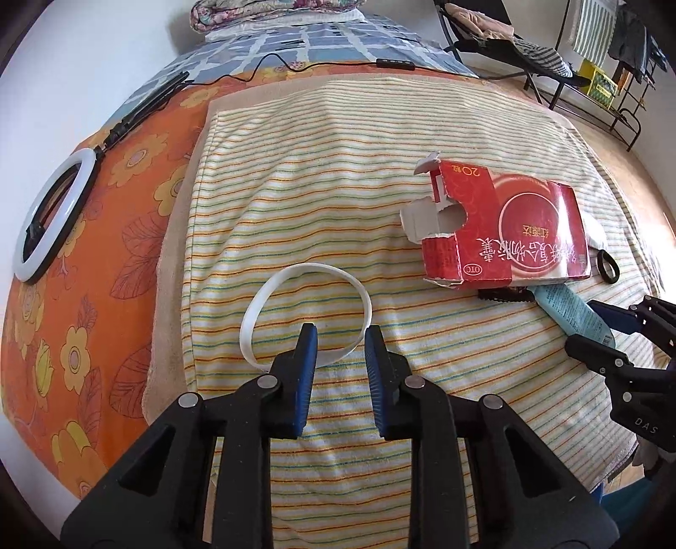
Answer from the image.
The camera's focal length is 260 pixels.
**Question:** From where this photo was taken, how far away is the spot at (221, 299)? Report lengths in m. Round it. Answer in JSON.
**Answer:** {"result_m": 0.15}

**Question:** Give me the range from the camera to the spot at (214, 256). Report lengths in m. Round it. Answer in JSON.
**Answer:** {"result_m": 0.16}

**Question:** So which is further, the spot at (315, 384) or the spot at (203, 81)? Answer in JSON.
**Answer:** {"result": "spot at (203, 81)"}

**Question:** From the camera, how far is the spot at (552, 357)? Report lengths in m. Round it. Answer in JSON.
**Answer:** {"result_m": 0.13}

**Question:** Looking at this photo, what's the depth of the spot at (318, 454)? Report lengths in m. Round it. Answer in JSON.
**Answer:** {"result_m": 0.11}

